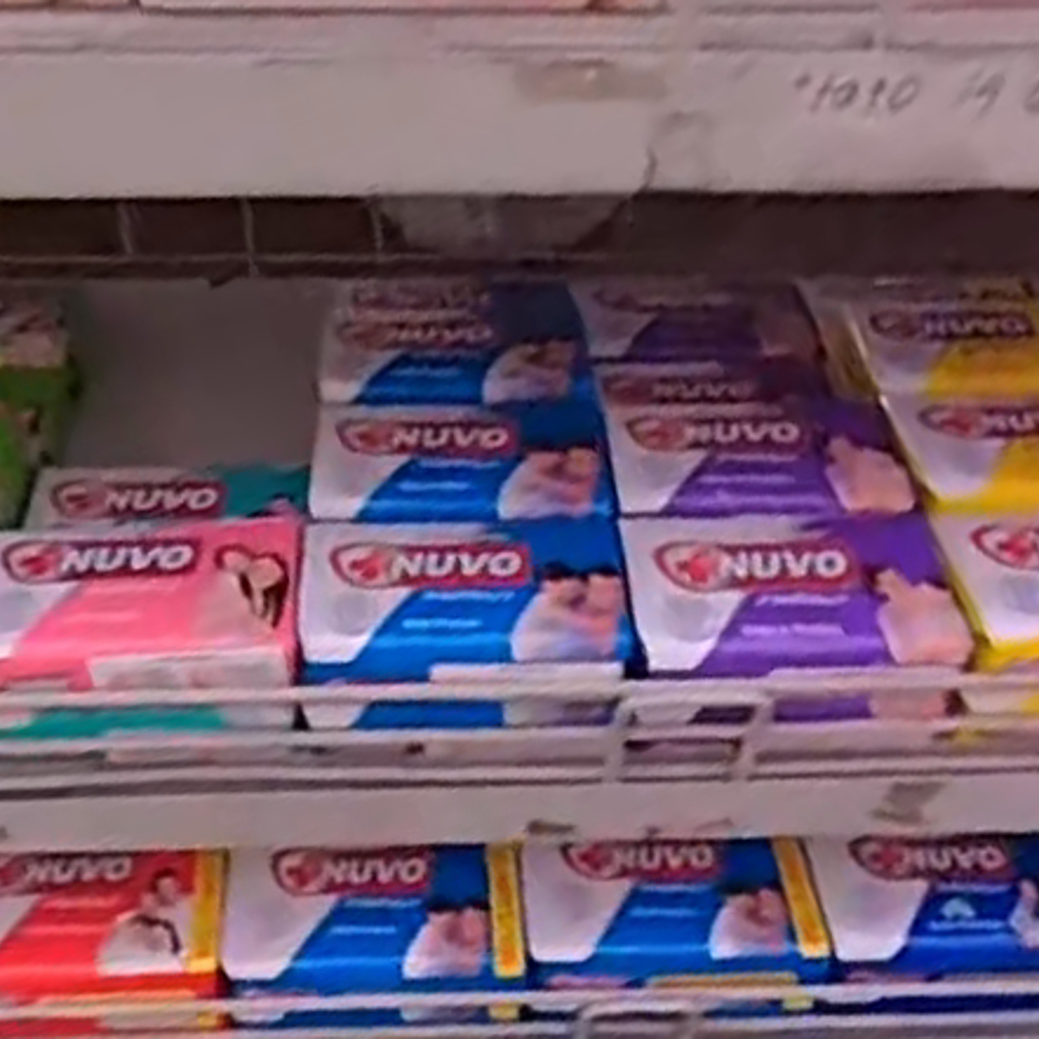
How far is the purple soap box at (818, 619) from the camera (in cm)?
38.3
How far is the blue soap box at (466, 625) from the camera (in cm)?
38.1
